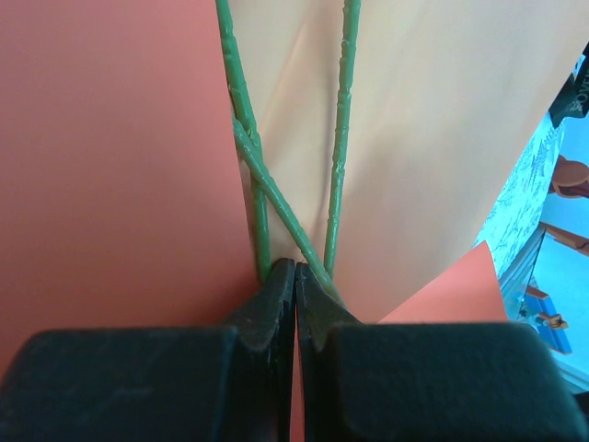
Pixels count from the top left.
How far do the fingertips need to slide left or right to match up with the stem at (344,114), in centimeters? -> 2.0 cm right
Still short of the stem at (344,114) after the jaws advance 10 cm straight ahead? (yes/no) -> No
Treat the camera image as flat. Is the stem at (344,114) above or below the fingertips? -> Above
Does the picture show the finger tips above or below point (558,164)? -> Below
